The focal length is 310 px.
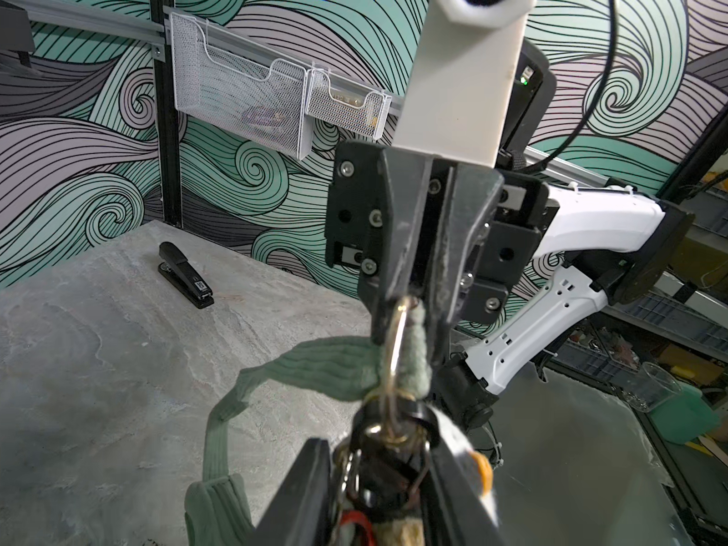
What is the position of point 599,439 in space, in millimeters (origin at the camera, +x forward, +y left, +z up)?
(628, -501, -332)

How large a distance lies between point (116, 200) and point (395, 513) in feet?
2.761

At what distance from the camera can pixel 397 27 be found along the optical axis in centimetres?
55.8

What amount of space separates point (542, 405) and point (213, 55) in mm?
935

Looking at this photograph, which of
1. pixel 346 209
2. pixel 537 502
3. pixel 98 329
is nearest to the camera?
pixel 346 209

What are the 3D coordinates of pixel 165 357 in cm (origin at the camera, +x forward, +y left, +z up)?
(50.6, 32.1, -12.9)

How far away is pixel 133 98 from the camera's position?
2.113ft

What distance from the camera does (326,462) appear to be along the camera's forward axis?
85mm

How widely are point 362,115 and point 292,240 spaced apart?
362 millimetres

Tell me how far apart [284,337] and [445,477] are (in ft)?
1.867

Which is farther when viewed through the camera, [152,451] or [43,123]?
[43,123]

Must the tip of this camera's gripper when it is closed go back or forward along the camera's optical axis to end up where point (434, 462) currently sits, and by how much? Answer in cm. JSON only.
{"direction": "back", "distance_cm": 1.7}

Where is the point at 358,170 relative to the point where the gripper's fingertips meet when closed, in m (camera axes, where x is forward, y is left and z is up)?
(0.053, 0.006, 0.098)

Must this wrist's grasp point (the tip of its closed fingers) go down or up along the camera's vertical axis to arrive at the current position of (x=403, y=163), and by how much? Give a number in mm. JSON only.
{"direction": "up", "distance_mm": 94}

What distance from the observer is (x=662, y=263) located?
1.222ft

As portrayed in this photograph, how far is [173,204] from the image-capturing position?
0.812 metres

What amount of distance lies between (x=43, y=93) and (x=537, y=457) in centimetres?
101.9

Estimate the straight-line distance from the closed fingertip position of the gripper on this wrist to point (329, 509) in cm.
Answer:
1.9

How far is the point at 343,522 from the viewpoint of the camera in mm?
82

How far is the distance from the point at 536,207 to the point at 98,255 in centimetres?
79.6

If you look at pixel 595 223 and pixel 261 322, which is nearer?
pixel 595 223

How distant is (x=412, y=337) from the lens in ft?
0.286

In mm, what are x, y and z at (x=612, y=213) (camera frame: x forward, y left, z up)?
(318, -265, 60)

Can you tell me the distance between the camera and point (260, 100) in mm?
589

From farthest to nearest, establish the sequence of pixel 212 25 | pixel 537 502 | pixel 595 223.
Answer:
pixel 212 25 > pixel 537 502 > pixel 595 223

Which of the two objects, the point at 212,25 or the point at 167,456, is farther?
the point at 212,25

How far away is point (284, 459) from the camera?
1.416 feet
